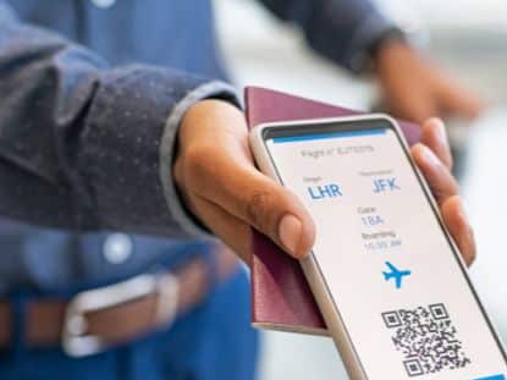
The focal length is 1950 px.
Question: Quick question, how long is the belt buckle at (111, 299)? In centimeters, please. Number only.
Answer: 8.2

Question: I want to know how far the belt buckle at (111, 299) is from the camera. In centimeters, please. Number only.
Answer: 124.9

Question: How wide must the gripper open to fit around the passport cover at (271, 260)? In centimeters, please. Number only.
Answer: 8.3

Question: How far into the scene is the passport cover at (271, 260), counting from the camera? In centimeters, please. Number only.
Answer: 88.4

